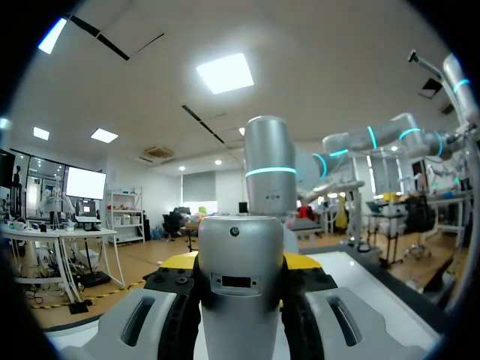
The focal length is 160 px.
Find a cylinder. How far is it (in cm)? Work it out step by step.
Location: (268, 148)
Endpoints: (246, 166), (294, 165)
Size in pixels = sqrt((294 - 246)**2 + (166 - 165)**2) = 48 px
Actual size ~ 8.8 cm
Depth = focal length * actual size / size in pixels = 160 * 8.8 / 48 = 29.3 cm
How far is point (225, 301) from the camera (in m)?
0.071
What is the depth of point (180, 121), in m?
2.686
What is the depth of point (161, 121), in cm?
254.0
